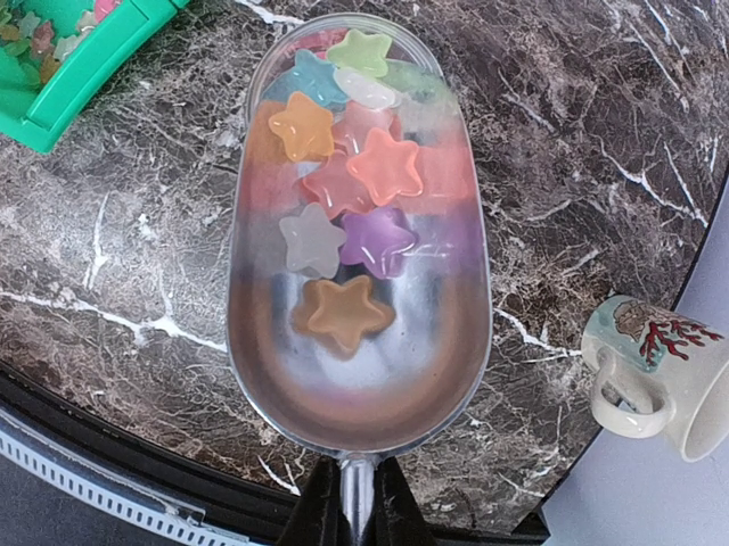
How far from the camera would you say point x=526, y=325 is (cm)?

28.5 cm

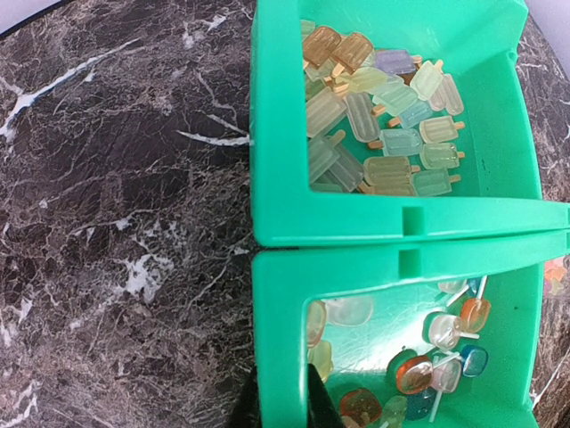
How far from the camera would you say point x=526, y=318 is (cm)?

12.7 cm

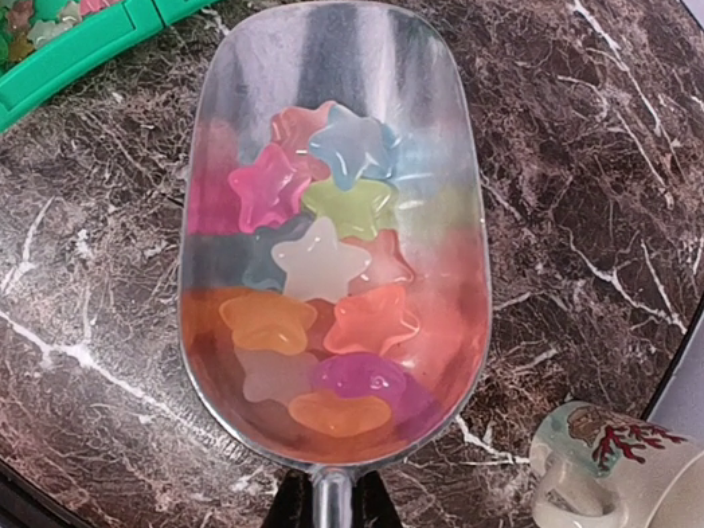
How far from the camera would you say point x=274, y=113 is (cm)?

10.6 cm

